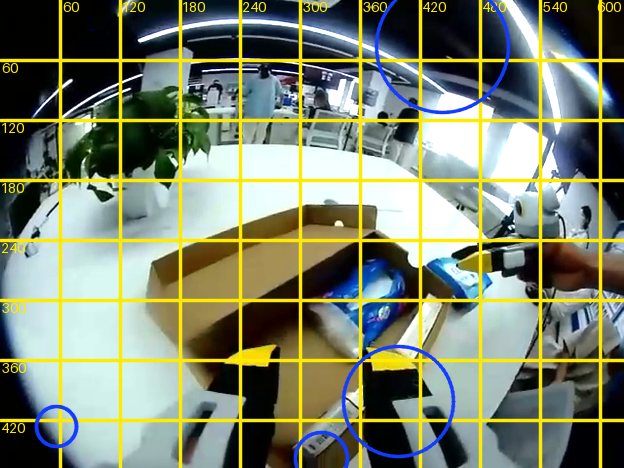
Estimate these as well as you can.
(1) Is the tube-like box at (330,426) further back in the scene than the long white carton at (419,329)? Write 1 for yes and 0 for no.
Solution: 0
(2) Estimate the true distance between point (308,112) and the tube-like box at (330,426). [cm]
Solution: 299.0
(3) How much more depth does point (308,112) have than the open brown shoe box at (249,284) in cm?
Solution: 209.6
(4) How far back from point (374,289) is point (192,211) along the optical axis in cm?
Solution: 12.7
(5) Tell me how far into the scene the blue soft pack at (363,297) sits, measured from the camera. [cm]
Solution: 24.9
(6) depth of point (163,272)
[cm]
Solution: 22.0
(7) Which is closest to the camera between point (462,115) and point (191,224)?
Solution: point (191,224)
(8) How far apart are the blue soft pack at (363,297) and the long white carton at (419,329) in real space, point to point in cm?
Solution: 8.2
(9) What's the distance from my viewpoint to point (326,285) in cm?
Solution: 27.9
